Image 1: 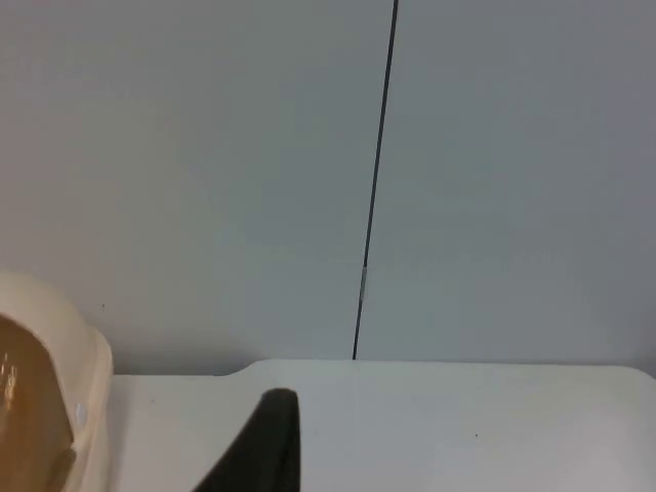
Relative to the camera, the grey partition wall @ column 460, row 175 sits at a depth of 61.0 centimetres.
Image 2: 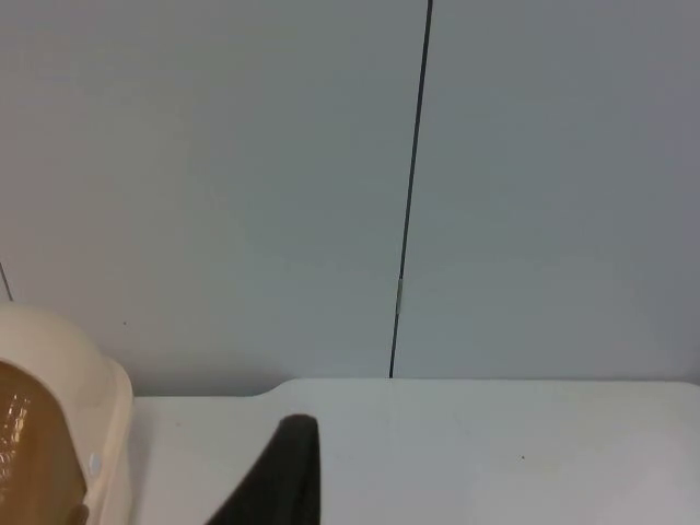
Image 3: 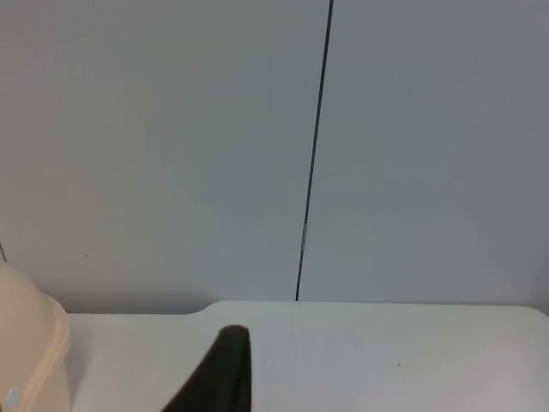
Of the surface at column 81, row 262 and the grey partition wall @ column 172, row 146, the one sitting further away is the surface at column 81, row 262.
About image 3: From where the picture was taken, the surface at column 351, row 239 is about 69.9 centimetres away.
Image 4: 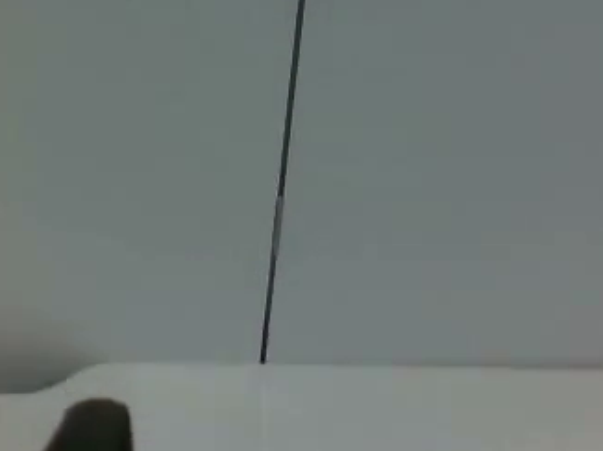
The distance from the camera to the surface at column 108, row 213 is 67.5 centimetres.
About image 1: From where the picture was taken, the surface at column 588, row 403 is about 73.8 centimetres away.
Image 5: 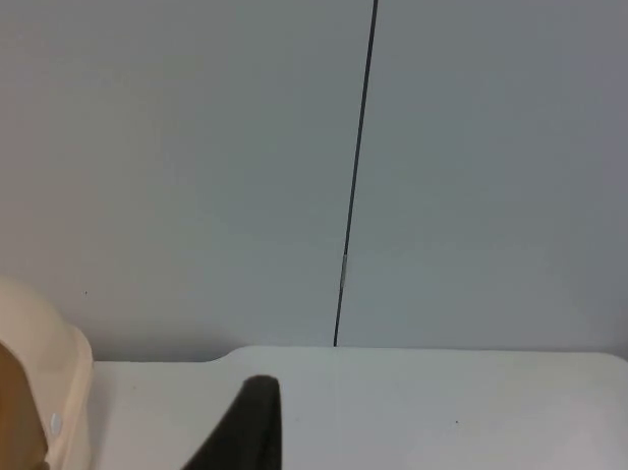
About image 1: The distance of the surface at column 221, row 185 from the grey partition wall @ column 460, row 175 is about 23.2 centimetres.
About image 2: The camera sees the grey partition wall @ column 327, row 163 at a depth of 58.9 centimetres.
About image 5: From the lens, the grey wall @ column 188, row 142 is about 58.6 centimetres away.
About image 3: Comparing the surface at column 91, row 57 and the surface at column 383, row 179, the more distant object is the surface at column 383, row 179.
